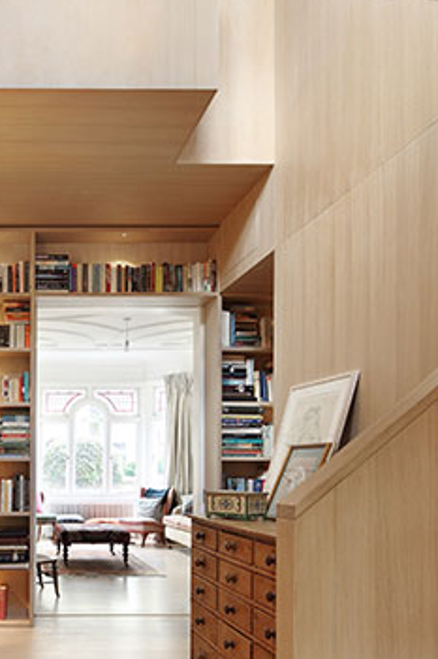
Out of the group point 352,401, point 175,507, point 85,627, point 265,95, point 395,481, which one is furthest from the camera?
point 175,507

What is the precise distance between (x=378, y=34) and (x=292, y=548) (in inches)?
98.4

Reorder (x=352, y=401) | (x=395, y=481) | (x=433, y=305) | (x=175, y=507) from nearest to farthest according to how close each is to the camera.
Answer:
(x=395, y=481)
(x=433, y=305)
(x=352, y=401)
(x=175, y=507)

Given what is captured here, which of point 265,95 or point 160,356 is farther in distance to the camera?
point 160,356

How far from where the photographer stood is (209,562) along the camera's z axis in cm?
602

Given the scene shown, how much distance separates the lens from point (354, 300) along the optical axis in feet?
16.9

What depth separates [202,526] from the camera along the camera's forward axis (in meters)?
6.24

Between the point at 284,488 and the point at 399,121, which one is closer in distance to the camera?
the point at 399,121

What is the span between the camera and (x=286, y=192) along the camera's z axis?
21.0 feet

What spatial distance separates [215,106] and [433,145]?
2.51 metres

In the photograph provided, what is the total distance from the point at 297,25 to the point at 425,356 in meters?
2.48

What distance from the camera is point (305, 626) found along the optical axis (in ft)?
10.4

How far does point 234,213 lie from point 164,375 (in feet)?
36.0

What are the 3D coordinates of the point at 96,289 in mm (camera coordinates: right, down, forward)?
(-865, -287, 8972)

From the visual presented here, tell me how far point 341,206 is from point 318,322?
2.11 feet

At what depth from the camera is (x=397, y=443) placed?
3169 millimetres

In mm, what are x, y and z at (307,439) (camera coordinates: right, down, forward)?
(395, 491, 5620)

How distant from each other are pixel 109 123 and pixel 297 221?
1039mm

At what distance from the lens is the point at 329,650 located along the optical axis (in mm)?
3143

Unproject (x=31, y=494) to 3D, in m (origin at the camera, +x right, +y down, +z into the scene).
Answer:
(-1.29, 1.13, 8.72)

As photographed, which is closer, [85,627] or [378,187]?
[378,187]

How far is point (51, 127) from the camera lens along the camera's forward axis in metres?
6.30

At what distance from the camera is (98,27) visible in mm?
5649
